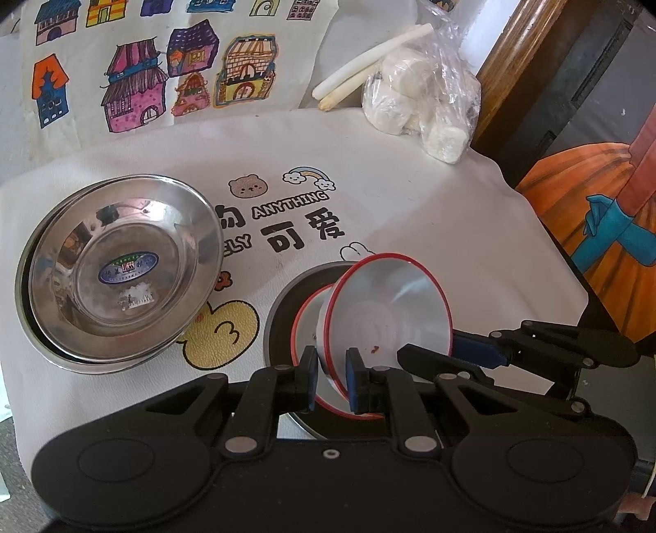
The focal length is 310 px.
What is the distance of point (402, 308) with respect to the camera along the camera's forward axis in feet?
0.586

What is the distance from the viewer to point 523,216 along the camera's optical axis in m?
0.460

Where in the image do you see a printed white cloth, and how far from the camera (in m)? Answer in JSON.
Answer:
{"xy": [410, 213], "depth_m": 0.347}

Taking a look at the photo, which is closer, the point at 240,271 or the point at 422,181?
the point at 240,271

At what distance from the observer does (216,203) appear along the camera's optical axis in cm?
26.4

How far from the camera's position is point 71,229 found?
0.578 feet

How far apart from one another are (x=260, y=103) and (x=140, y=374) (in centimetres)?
36.0

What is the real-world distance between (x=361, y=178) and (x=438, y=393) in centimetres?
31.0

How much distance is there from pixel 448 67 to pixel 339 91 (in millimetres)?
167

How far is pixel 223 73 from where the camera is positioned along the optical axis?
11.37 inches

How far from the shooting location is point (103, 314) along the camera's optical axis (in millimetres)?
169

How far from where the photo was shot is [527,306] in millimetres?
330

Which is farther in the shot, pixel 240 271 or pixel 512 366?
pixel 512 366

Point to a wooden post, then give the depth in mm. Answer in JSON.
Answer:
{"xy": [516, 57], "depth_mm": 377}

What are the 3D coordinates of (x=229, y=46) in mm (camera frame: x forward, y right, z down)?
(263, -117, -273)

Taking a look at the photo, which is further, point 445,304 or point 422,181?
point 422,181

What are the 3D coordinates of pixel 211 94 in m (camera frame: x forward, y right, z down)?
(0.303, -0.146, -0.231)

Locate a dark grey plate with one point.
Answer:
(283, 312)

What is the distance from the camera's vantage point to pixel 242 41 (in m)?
0.264

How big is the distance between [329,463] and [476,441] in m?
0.032
